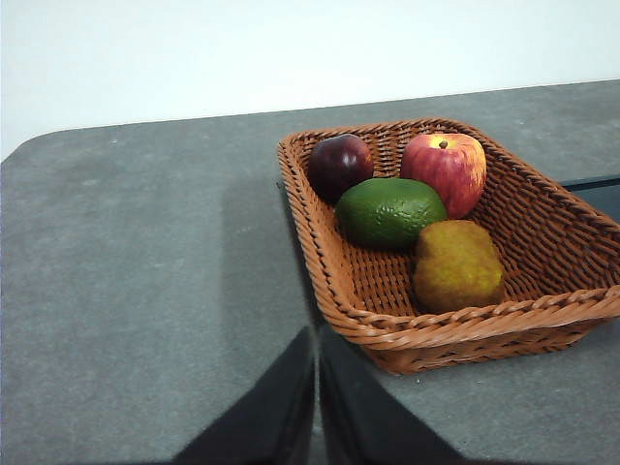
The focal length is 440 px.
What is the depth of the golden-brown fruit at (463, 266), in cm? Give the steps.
Real size ~ 5.1 cm
Opposite edges: (415, 266), (502, 266)
Size in the image = 502 - 415 = 87 px
Depth = focal length * real size / size in the image = 440 * 5.1 / 87 = 25.8 cm
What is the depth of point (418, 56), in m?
0.707
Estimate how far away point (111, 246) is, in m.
0.387
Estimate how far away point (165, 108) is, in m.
0.670
